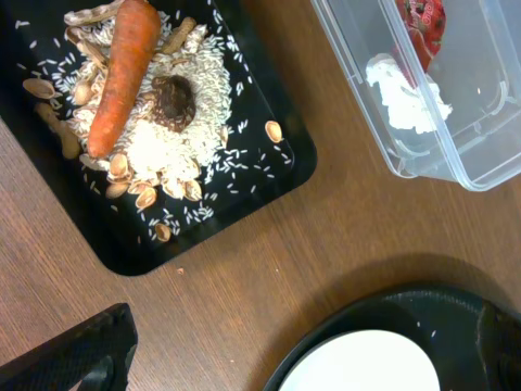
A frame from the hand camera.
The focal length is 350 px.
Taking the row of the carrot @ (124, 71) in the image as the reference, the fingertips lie below it.
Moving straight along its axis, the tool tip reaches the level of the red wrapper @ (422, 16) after 298 millimetres.
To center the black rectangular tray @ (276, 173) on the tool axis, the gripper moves 30 millimetres left and 52 millimetres down.
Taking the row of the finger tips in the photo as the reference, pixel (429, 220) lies above it.
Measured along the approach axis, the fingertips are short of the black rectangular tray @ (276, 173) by 232 millimetres.
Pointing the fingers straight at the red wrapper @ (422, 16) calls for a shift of 106 millimetres right and 79 millimetres up.
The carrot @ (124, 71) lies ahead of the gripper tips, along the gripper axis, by 203 millimetres.
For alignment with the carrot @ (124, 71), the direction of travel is left.
